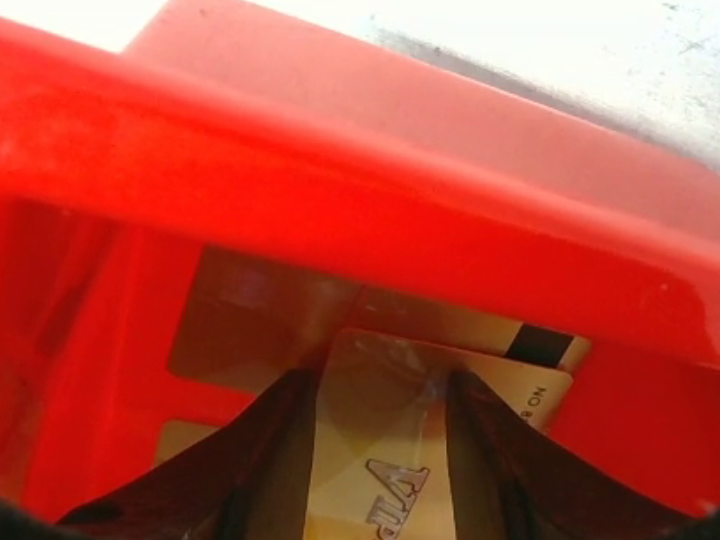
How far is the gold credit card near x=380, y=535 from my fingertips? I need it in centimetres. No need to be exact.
4 centimetres.
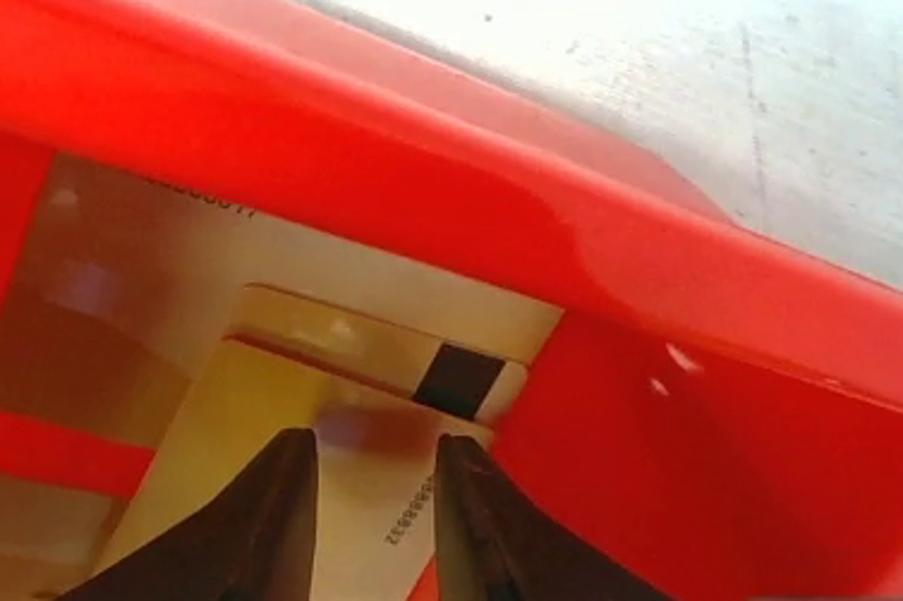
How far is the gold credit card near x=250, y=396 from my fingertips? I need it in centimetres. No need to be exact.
2 centimetres.
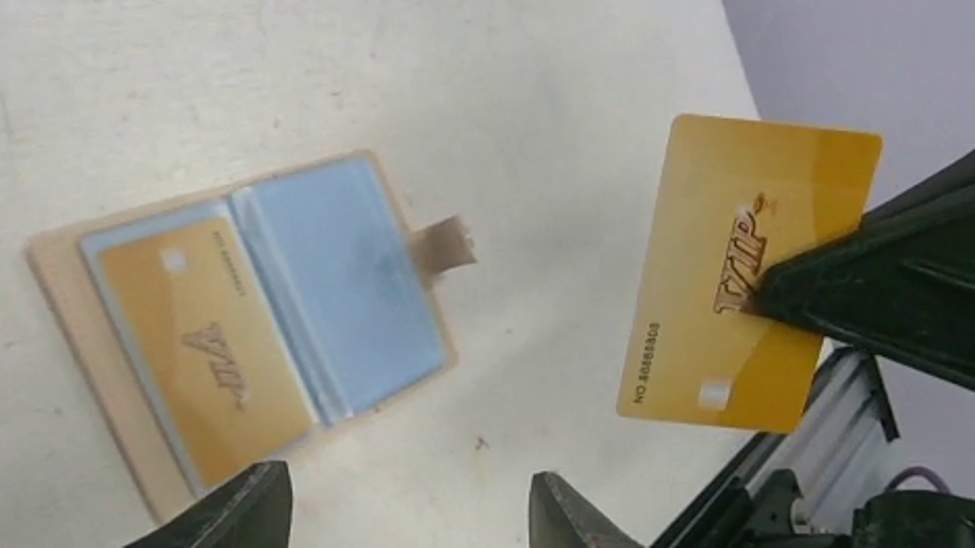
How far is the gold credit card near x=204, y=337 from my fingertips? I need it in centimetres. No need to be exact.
16 centimetres.
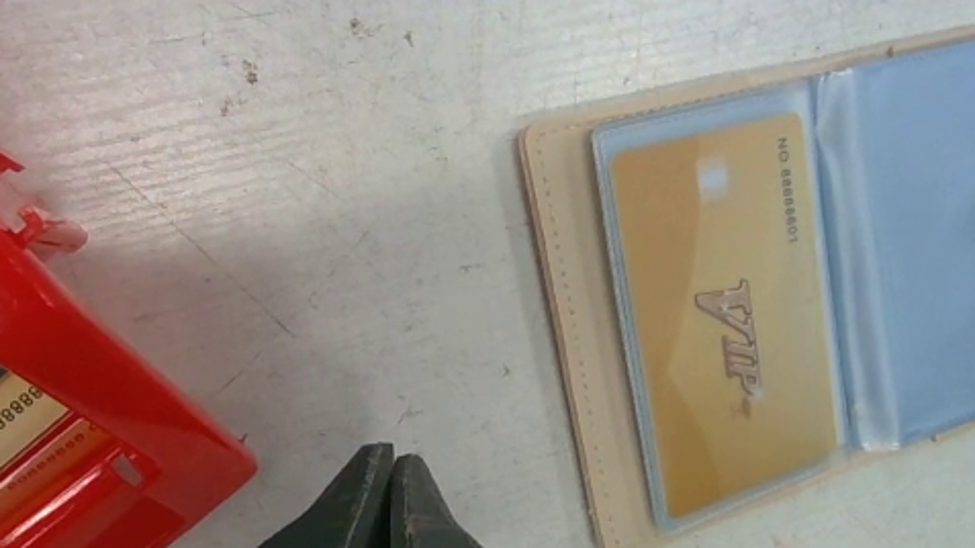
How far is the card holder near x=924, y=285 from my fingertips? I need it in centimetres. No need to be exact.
15 centimetres.
